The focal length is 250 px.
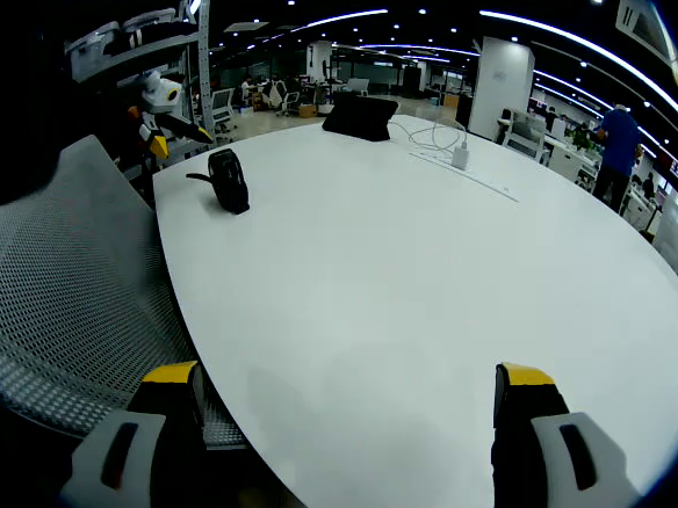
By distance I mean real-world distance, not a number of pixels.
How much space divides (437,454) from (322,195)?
1.235 feet

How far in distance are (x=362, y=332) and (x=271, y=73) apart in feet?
20.844

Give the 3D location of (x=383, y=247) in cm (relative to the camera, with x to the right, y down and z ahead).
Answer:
(5.5, -0.8, 30.1)

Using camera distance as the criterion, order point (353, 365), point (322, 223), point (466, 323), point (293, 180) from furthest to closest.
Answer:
point (293, 180) > point (322, 223) > point (466, 323) > point (353, 365)

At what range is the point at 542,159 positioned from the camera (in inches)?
80.57

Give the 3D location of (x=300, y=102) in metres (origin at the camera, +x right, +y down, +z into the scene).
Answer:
(-0.731, -2.818, 3.943)

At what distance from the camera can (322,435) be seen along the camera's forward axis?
0.143 meters

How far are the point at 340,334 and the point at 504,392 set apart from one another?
150 millimetres

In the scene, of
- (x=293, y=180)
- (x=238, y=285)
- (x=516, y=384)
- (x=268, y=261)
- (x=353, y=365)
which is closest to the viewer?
(x=516, y=384)

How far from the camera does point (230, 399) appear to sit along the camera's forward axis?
15.7 centimetres

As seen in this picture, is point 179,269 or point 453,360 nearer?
point 453,360

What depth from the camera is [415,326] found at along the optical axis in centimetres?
21.7

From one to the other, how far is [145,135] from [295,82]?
15.789 ft

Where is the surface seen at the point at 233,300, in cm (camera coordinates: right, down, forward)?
(-10.7, 4.8, 23.2)

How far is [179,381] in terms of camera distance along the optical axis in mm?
80

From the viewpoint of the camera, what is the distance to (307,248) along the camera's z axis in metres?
0.294

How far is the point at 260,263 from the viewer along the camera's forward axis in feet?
0.898

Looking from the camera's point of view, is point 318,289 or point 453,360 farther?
point 318,289

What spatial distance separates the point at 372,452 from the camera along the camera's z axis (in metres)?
0.132

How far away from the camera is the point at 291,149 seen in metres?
0.591

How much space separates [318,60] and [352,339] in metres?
6.380

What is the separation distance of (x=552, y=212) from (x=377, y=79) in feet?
20.362

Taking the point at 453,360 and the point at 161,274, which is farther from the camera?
the point at 161,274
